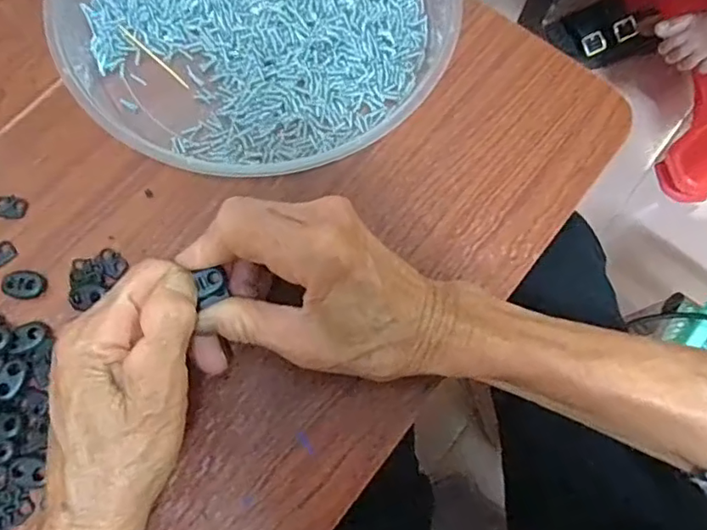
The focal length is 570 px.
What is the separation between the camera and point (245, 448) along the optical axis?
28.8 centimetres

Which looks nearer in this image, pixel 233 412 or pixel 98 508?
pixel 98 508

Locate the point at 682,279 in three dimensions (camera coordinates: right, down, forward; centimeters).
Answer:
(51.8, 2.2, 91.7)

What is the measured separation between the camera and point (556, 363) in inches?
10.29

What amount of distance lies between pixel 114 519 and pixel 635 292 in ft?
2.921

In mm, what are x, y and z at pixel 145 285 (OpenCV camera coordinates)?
(-92, 9, 252)

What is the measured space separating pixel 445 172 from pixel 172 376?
0.195 m

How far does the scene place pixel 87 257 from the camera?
0.314m

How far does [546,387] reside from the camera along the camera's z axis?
0.267m

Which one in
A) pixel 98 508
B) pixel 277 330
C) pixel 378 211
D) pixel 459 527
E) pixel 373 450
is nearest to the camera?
pixel 98 508

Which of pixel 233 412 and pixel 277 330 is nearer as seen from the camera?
pixel 277 330

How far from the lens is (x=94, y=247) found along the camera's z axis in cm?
31.7

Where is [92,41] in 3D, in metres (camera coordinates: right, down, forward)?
(-0.162, -0.139, 0.348)

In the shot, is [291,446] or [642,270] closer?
[291,446]

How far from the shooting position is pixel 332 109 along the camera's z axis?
1.124 feet

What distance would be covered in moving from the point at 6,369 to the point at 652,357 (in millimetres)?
316

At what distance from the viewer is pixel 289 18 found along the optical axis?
1.132ft

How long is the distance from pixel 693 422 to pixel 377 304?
5.91 inches

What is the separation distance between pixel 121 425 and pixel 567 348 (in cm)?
19.6

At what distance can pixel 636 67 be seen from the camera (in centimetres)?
116.7

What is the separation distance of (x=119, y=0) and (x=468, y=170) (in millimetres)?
246

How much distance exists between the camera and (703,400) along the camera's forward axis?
258mm

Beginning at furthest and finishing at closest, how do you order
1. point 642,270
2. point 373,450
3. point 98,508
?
point 642,270 → point 373,450 → point 98,508
